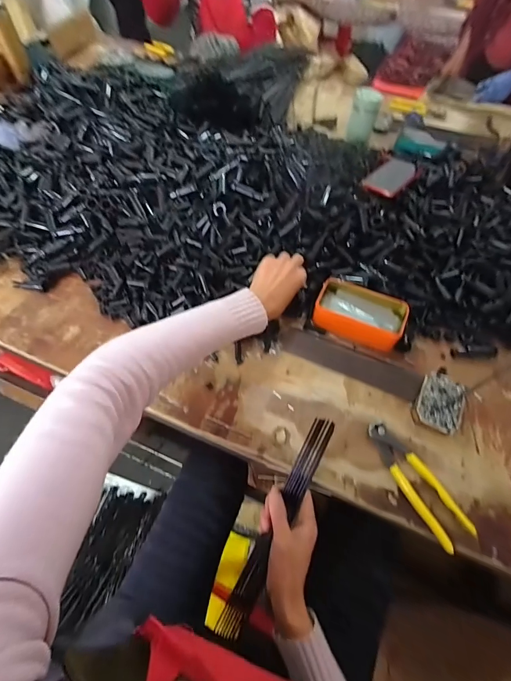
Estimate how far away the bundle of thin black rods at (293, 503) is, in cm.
44.9
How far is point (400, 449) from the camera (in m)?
0.439
